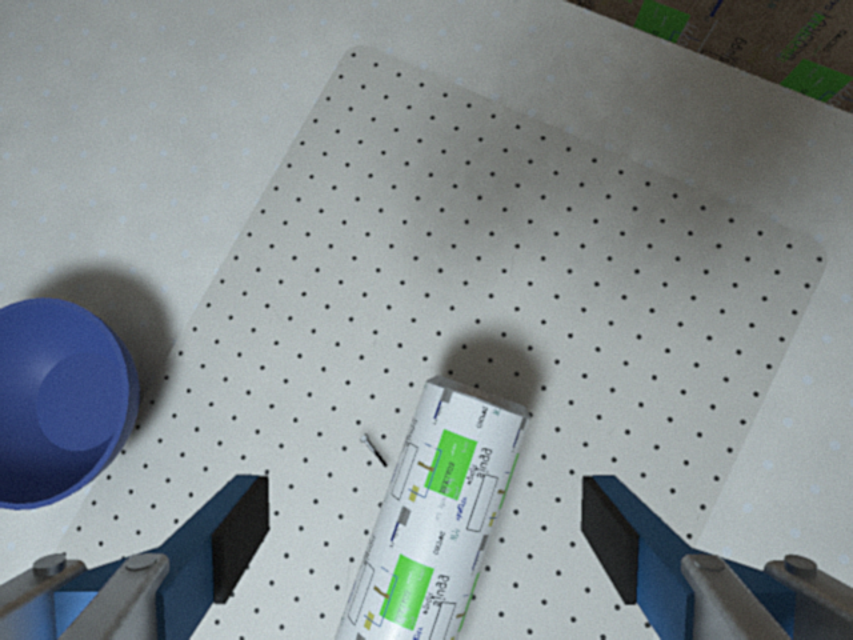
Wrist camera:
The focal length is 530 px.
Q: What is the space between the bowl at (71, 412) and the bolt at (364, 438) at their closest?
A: roughly 4.5 inches
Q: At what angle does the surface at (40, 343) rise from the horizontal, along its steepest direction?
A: roughly 49 degrees
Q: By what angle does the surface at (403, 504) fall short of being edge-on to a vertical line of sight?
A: roughly 53 degrees
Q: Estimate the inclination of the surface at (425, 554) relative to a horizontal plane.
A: roughly 2 degrees
